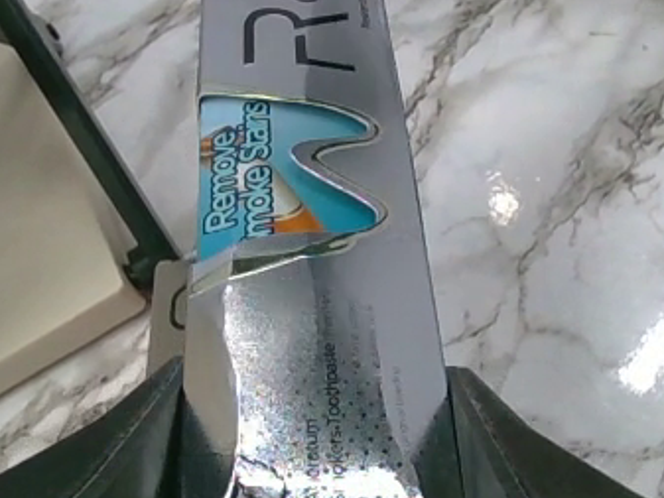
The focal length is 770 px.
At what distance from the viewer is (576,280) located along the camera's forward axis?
0.347m

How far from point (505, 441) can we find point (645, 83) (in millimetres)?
342

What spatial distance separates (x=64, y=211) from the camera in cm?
41.5

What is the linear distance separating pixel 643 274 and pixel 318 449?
26.5cm

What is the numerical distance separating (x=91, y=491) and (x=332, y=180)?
85 mm

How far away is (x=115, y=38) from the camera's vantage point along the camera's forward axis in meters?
0.524

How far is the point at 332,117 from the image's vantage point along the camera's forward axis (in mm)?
169

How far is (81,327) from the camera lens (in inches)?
15.10

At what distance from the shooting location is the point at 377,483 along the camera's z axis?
115 millimetres

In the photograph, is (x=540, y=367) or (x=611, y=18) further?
(x=611, y=18)

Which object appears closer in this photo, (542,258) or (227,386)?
(227,386)

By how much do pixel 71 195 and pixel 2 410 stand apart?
11.7 cm

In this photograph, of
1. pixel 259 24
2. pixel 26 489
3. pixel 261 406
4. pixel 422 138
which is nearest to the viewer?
pixel 26 489

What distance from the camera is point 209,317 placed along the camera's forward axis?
0.134 meters

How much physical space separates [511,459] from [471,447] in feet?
0.037

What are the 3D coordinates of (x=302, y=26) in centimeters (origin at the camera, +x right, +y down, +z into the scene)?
(-0.7, -5.3, 18.9)

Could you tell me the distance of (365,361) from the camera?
0.424ft

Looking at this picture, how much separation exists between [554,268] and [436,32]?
0.171 metres

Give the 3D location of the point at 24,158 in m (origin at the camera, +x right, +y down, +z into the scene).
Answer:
(-0.174, -0.051, 0.446)

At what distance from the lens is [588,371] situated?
0.324m

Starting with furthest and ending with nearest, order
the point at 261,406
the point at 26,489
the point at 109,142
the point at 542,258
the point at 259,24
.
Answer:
the point at 109,142 > the point at 542,258 > the point at 259,24 > the point at 261,406 > the point at 26,489

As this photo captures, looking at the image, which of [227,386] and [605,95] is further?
[605,95]

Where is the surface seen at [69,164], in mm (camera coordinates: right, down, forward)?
(-144, -46, 432)
